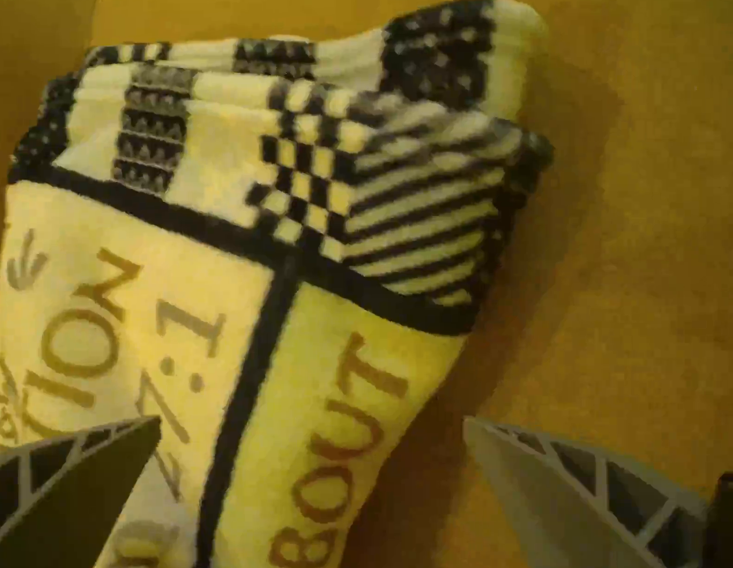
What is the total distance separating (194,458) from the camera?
0.552 feet

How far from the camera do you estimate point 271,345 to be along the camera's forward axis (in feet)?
0.528

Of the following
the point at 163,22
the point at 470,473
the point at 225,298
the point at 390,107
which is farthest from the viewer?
the point at 163,22

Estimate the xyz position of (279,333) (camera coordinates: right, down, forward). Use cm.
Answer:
(-3.1, 1.8, 16.1)

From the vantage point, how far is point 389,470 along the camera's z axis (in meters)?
0.216

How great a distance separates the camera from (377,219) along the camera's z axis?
0.507 feet

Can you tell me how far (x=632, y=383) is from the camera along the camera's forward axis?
16.5 cm

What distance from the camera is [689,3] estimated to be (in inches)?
6.21

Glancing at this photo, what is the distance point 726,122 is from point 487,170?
9.6 centimetres

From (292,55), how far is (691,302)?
0.193 m

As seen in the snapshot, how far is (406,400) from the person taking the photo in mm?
167

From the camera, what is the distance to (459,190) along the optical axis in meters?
0.147

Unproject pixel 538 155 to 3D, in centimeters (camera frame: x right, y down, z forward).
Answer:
(5.6, -4.2, 14.9)

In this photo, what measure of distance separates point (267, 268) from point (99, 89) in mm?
148

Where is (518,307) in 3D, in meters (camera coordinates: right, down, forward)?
(0.062, 0.009, 0.186)

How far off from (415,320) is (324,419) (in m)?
0.048

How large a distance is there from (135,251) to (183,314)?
0.043 meters

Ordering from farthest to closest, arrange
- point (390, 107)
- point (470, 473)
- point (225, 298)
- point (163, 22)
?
point (163, 22) → point (470, 473) → point (225, 298) → point (390, 107)

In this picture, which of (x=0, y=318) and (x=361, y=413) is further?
(x=0, y=318)

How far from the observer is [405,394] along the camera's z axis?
0.543ft

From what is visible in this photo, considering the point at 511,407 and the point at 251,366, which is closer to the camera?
the point at 251,366

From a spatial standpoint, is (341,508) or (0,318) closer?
(341,508)

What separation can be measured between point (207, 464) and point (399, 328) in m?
0.092
